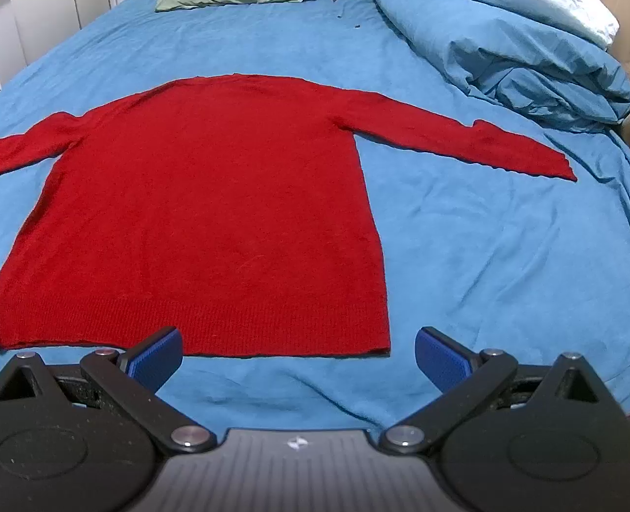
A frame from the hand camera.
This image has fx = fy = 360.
From the camera's viewpoint, the closer of the bunched duvet at pixel (x=525, y=50) and the spot at (x=25, y=343) is the spot at (x=25, y=343).
The camera sees the spot at (x=481, y=332) at a depth of 31.2cm.
In this image, the depth of the ribbed hem at pixel (x=213, y=328) is roughly 29.9cm.
From the viewpoint of this photo, the blue sheet at pixel (x=487, y=261) is 36.8cm away.
Comparing the spot at (x=174, y=107) with the spot at (x=216, y=204), the object at greater depth is the spot at (x=174, y=107).
Going straight from the ribbed hem at pixel (x=213, y=328) to the blue sheet at pixel (x=487, y=261) covers 29.1cm.
